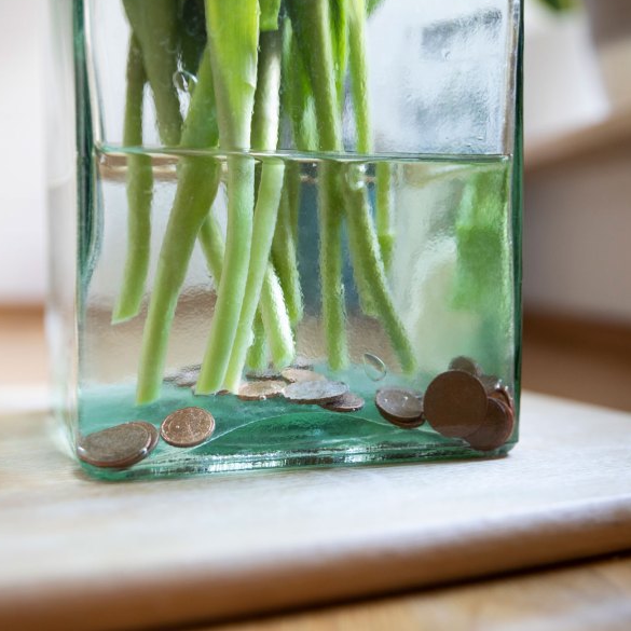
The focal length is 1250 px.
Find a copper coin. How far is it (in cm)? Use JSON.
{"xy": [118, 444], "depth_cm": 33.5}
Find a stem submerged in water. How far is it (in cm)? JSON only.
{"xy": [136, 193], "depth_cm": 33.4}
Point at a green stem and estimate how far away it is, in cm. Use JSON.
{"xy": [265, 196], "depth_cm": 33.7}
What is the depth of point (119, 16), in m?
0.333
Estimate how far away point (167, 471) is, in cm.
33.9
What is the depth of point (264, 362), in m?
0.346
